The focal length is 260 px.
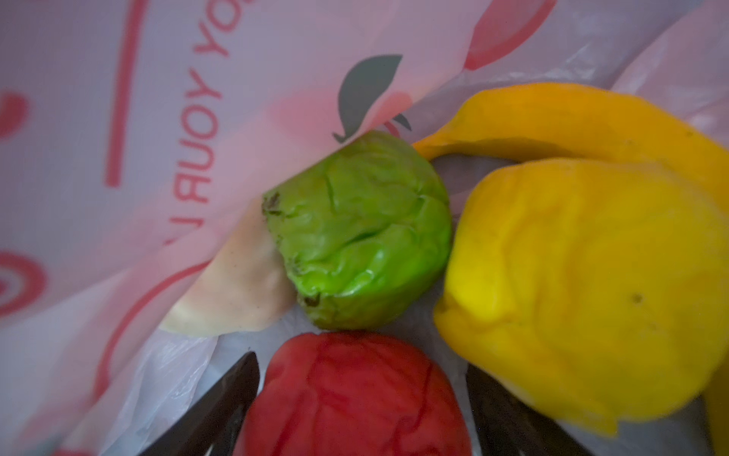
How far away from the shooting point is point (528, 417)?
6.4 centimetres

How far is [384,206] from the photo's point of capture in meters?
0.085

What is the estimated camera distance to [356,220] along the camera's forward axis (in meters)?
0.085

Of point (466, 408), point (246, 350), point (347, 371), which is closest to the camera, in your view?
point (347, 371)

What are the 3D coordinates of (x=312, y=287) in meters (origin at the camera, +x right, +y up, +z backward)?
(-0.016, -0.021, -0.088)

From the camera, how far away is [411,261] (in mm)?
87

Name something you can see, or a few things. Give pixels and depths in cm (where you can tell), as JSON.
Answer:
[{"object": "red fruit", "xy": [355, 394], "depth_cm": 7.5}, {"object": "plastic bag", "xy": [118, 158]}, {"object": "green fruit", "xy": [363, 229], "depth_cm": 8.5}]

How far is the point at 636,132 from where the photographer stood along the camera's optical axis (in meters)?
0.071

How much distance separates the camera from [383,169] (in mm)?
88

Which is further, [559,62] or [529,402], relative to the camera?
[559,62]

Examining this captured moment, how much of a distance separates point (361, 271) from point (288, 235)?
28mm

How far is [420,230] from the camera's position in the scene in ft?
0.286

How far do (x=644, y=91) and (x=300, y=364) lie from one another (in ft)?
0.571

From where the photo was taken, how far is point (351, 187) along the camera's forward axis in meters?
0.085

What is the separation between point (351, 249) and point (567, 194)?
0.060m

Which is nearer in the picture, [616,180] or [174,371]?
[616,180]

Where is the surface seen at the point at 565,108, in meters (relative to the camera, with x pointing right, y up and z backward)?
(0.067, 0.035, -0.084)

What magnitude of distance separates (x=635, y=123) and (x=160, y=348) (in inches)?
9.73
